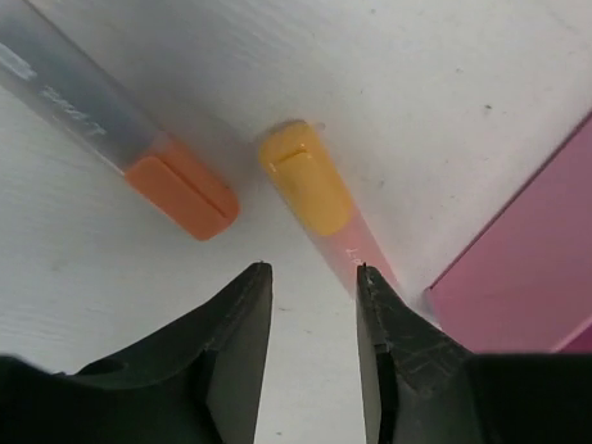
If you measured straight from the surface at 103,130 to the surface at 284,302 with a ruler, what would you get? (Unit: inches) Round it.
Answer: 5 inches
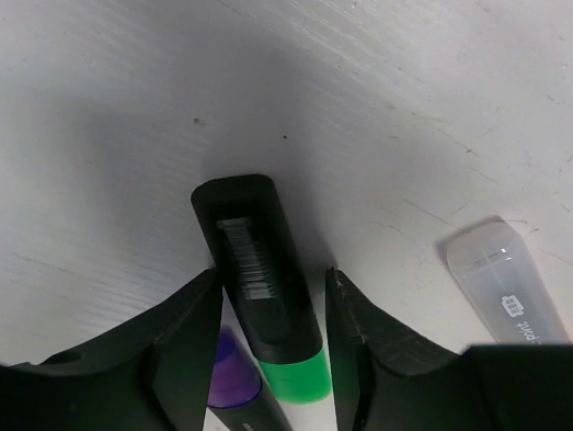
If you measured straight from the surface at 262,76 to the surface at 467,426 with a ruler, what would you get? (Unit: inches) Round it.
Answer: 4 inches
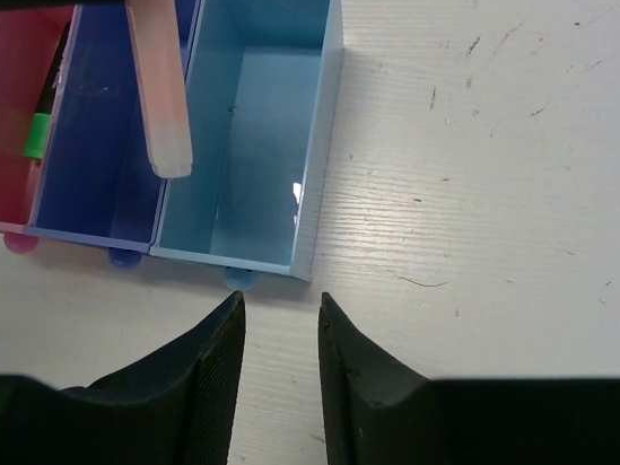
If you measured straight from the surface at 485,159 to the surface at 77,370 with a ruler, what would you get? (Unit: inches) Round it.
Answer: 12 inches
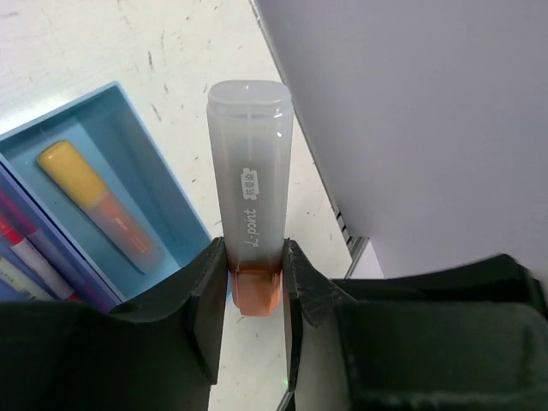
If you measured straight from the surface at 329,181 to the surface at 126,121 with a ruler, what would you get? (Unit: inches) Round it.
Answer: 16 inches
